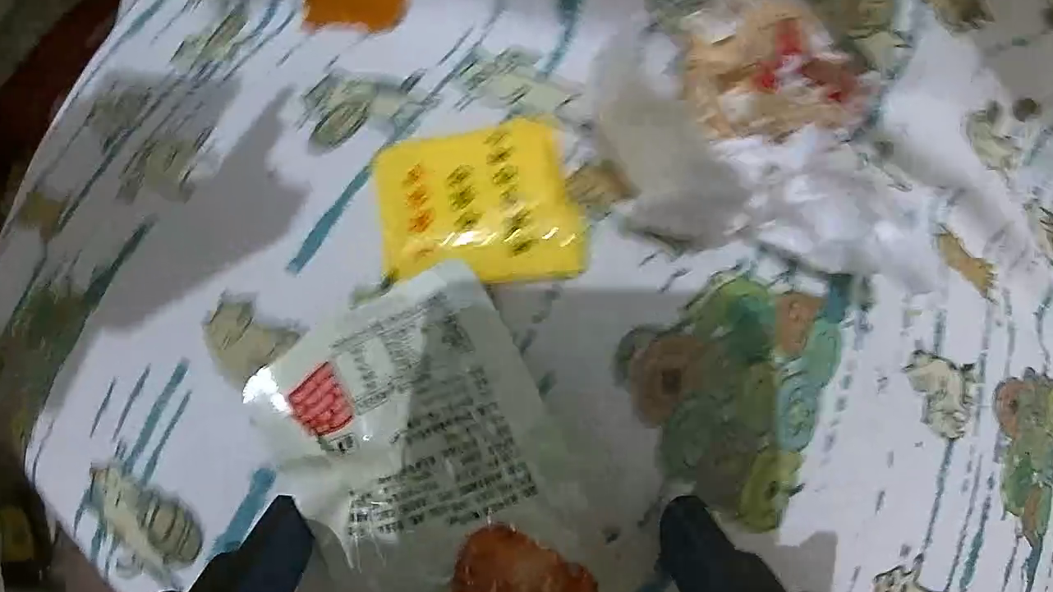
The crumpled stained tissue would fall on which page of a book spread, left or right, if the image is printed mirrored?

Left

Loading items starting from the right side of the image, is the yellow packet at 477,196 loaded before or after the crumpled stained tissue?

After

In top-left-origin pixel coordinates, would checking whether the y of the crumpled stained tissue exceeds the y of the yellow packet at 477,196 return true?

No

